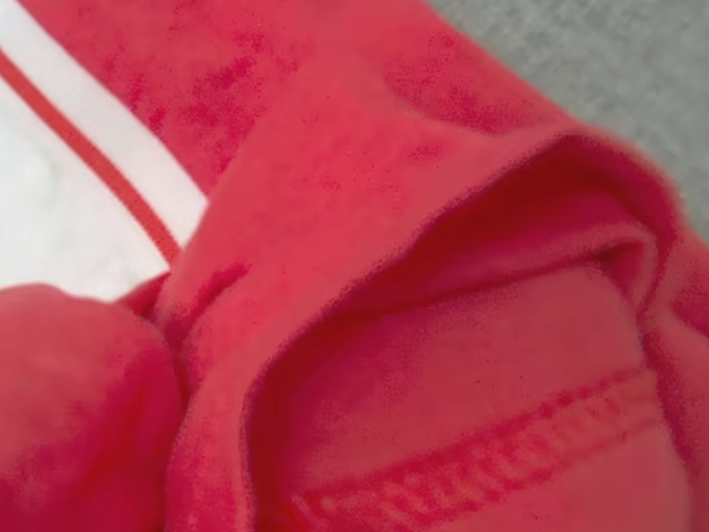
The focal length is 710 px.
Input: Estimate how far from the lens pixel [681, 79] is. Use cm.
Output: Depth: 12.8 centimeters.
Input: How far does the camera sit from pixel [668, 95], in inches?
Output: Pixel [668, 95] sits about 5.0 inches away.
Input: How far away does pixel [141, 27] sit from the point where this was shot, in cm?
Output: 10.0 centimeters or so.
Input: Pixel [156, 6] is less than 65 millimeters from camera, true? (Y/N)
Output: N
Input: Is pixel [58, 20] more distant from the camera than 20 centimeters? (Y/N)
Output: N
